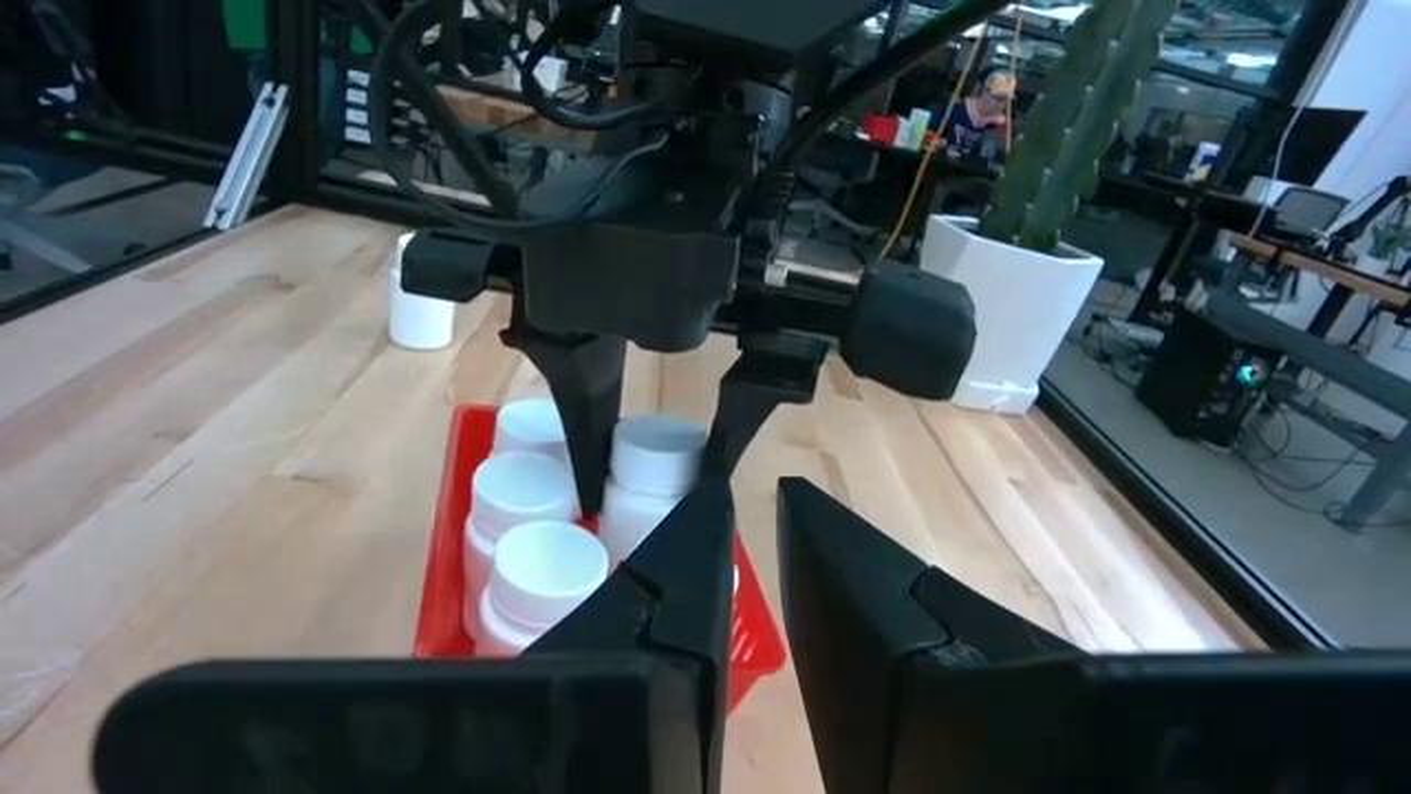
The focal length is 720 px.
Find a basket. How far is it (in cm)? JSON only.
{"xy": [437, 629], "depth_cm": 22.3}
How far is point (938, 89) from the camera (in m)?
3.505
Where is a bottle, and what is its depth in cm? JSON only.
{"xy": [658, 442], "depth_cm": 26.0}
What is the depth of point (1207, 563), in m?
0.452
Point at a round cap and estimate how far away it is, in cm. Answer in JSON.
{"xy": [552, 554], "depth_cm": 22.9}
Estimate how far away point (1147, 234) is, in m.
3.589
